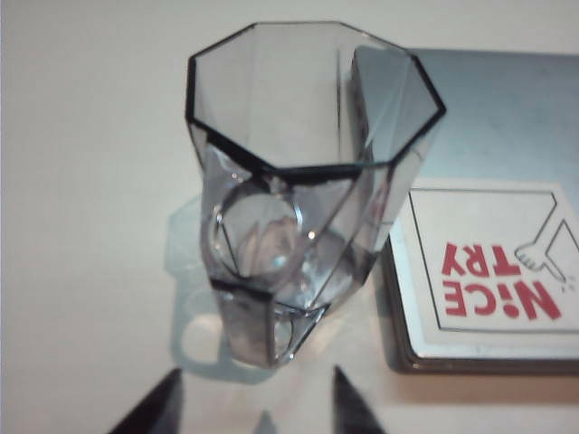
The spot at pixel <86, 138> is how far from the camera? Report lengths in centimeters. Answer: 25.6 cm
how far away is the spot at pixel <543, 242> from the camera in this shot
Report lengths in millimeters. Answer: 197 mm
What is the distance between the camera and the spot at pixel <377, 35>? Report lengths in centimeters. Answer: 35.5 cm
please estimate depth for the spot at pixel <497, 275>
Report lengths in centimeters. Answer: 18.4 cm
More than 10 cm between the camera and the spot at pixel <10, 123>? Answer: yes
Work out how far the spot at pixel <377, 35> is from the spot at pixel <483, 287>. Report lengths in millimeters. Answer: 257 mm
